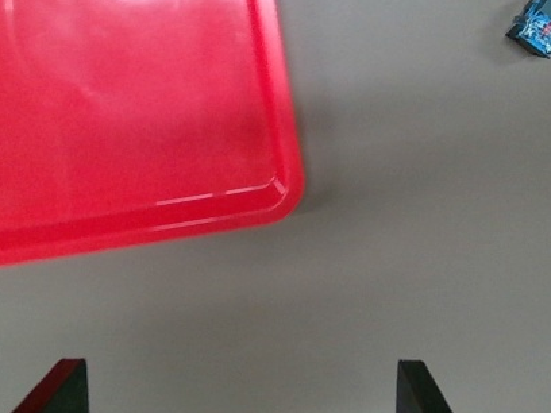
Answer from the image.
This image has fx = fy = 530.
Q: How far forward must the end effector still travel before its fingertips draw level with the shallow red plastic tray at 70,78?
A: 27.7 cm
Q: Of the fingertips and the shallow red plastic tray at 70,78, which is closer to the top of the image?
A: the shallow red plastic tray at 70,78
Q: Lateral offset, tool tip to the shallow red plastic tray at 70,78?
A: left by 16.0 cm
